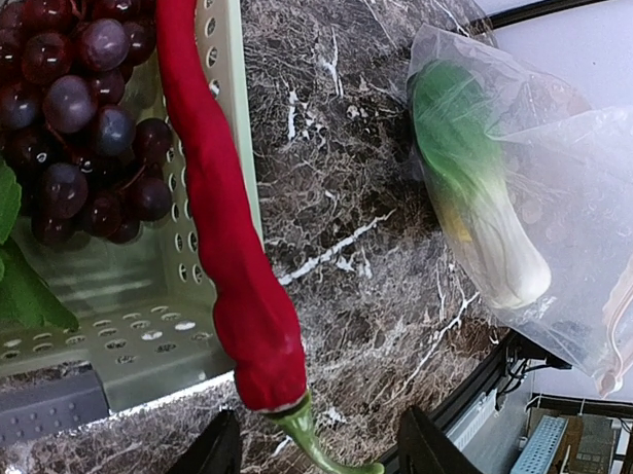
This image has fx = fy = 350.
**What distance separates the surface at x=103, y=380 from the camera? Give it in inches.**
I'd say 3.4 in.

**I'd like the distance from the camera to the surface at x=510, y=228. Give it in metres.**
I'd estimate 0.225 m.

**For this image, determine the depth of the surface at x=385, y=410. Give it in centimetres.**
The depth is 30.7 cm.

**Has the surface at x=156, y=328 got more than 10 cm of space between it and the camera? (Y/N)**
Y

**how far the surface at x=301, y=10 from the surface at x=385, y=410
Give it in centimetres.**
Around 36.8 cm, point to point.

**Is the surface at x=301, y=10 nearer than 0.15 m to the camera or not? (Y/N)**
N

